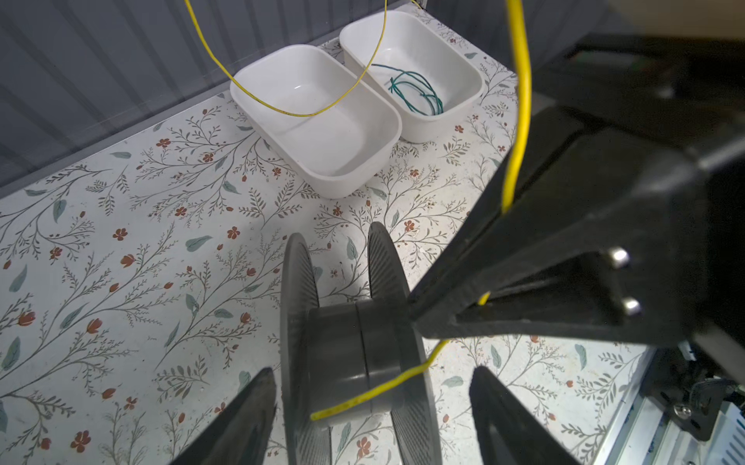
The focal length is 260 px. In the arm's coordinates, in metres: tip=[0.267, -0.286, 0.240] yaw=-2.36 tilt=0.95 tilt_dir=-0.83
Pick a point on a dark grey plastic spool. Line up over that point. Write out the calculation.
Dark grey plastic spool: at (350, 346)
Where the gripper would land: (364, 381)
Offset right in the picture: about -0.009 m
Offset up in the picture: about 0.018 m
Picture right, in the arm's axes = (cos(yaw), sin(yaw)) = (cos(-2.36), sin(-2.36)) = (-0.710, -0.704)
Picture up, in the arm's axes = (-sin(yaw), cos(yaw)) = (0.704, -0.710)
Move = offset right * picture right + offset up * picture up = -0.009 * (-0.710, -0.704) + 0.018 * (0.704, -0.710) = (0.019, -0.006) m
New position = tip + move = (0.267, -0.286) + (0.019, -0.006) = (0.286, -0.292) m
Distance to move = sqrt(0.019^2 + (-0.006)^2) = 0.01992 m
Lined up already (within 0.02 m)? 0.01992 < 0.02, so yes
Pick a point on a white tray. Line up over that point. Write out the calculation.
White tray: at (335, 146)
Where the gripper would land: (364, 381)
Offset right in the picture: about -0.045 m
Offset up in the picture: about 0.315 m
Picture right, in the arm's axes = (cos(yaw), sin(yaw)) = (cos(-2.36), sin(-2.36)) = (-0.710, -0.704)
Picture up, in the arm's axes = (-sin(yaw), cos(yaw)) = (0.704, -0.710)
Move = offset right * picture right + offset up * picture up = -0.045 * (-0.710, -0.704) + 0.315 * (0.704, -0.710) = (0.254, -0.192) m
New position = tip + move = (0.267, -0.286) + (0.254, -0.192) = (0.521, -0.478) m
Distance to move = sqrt(0.254^2 + (-0.192)^2) = 0.318 m
Lined up already (within 0.02 m)? 0.318 >= 0.02, so no
